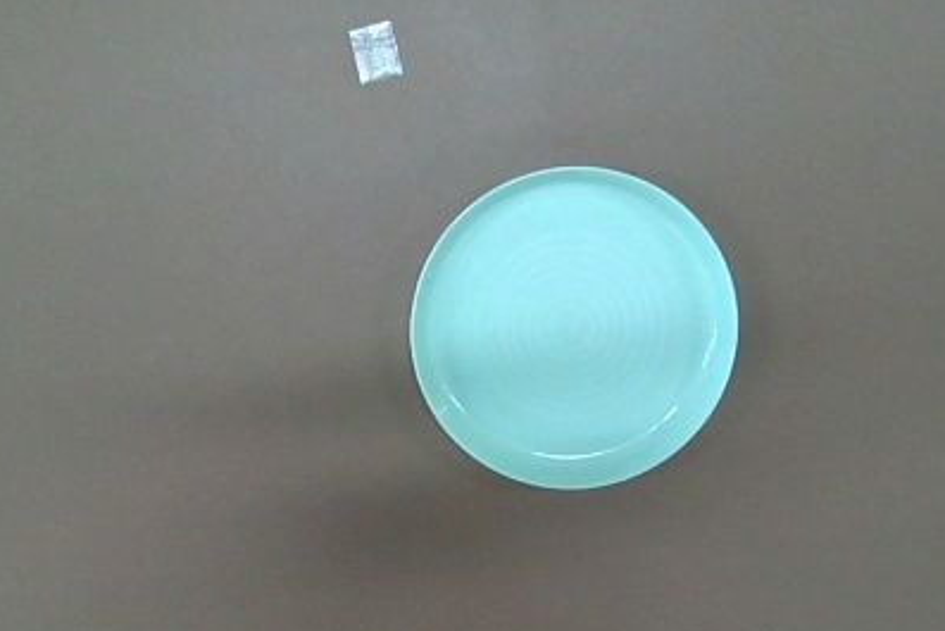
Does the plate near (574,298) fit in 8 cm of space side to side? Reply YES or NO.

NO

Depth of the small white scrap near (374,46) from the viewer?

Approx. 50.4 cm

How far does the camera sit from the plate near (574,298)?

Approx. 53.0 cm

